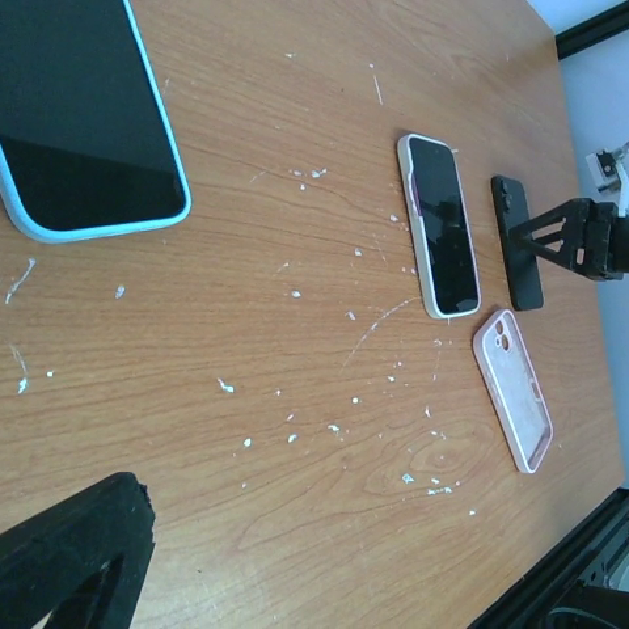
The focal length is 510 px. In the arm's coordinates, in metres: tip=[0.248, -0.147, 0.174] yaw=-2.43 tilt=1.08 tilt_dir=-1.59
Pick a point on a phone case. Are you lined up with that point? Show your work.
Phone case: pixel (499, 350)
Where the gripper would land if it went straight down: (56, 483)
Gap right in the image ≈ 0.361 m
Gap up in the image ≈ 0.112 m
Image right, in the arm's axes = (cos(yaw), sin(yaw)) = (cos(-2.43), sin(-2.43)) = (-0.757, -0.653)
Image up, in the arm's axes = (-sin(yaw), cos(yaw)) = (0.653, -0.757)
Move = gap right · image right + gap up · image up = 0.361 · (-0.757, -0.653) + 0.112 · (0.653, -0.757) = (-0.200, -0.321) m
Target = tip + move = (0.248, -0.147) + (-0.200, -0.321) = (0.048, -0.468) m
Distance to move = √((-0.200)² + (-0.321)²) = 0.378 m
Lined up (within 0.02 m)? 0.378 ≥ 0.02, so no
